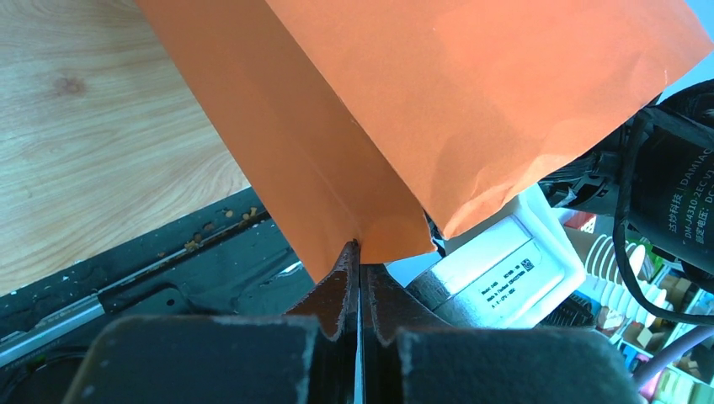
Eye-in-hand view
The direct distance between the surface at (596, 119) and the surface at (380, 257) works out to 8 cm.
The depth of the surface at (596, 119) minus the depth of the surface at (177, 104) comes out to -17 cm.
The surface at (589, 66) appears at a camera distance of 11 cm.
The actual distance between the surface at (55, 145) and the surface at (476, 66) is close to 27 cm.
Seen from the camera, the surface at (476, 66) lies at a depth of 11 cm.
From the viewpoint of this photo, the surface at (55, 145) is 24 cm away.
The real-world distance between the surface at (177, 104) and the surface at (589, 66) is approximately 27 cm.
